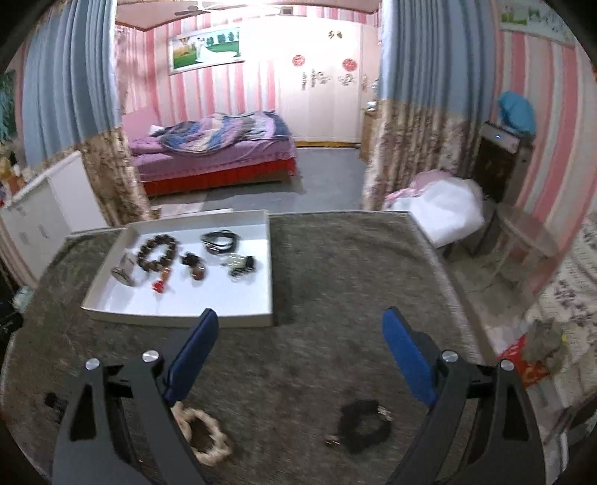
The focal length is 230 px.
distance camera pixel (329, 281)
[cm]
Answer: 35.7 centimeters
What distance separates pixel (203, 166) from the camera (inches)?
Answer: 78.5 inches
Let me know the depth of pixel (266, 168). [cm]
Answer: 212.9 centimeters
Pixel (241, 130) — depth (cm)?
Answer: 205.8 centimeters
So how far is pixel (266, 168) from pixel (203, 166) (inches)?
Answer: 24.6 inches
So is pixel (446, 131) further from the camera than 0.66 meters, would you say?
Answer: yep
